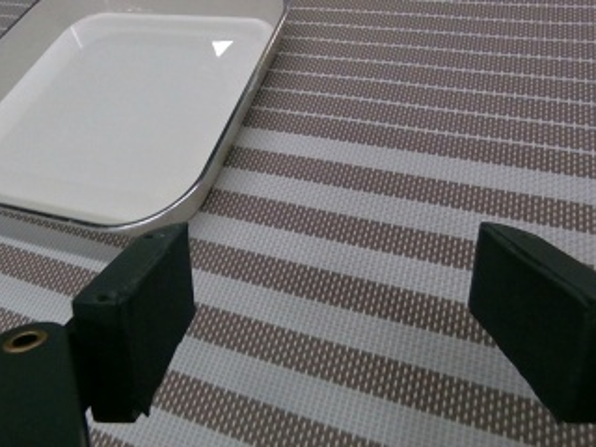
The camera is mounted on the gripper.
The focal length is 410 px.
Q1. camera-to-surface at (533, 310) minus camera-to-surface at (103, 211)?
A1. -92 mm

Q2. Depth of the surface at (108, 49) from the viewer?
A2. 227 mm

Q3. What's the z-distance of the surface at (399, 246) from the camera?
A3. 138 mm

